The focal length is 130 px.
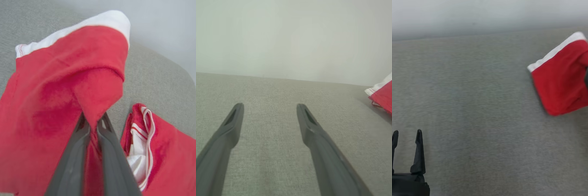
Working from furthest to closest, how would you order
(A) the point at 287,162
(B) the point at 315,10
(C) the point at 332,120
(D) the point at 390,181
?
(B) the point at 315,10, (C) the point at 332,120, (D) the point at 390,181, (A) the point at 287,162

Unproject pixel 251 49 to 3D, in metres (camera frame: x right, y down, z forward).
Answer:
(-0.169, -0.196, 0.513)

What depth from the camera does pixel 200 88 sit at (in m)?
0.26

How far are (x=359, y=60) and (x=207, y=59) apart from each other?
2.277 ft

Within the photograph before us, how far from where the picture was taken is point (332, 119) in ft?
0.93

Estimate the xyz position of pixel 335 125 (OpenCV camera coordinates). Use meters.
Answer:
(0.078, 0.054, 0.271)

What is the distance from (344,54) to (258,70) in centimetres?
39.9

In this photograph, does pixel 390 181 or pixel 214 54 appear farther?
pixel 214 54

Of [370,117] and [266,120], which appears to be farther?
[370,117]

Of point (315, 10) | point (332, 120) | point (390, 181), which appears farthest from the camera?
point (315, 10)

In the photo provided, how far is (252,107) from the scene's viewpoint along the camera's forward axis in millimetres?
247

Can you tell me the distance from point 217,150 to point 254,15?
1.717 ft

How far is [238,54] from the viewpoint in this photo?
505 mm

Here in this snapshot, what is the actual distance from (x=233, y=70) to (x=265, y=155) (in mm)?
461

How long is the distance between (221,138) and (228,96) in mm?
217

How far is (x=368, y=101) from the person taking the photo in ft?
1.33

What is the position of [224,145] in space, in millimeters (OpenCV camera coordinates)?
(-38, 27, 66)

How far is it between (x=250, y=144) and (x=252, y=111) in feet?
0.24

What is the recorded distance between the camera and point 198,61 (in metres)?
0.46

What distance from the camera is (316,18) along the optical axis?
1.760 ft

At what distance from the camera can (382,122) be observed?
32.7 cm

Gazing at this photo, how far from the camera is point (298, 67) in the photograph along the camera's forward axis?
0.62 m

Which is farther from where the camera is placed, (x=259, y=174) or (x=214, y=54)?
(x=214, y=54)
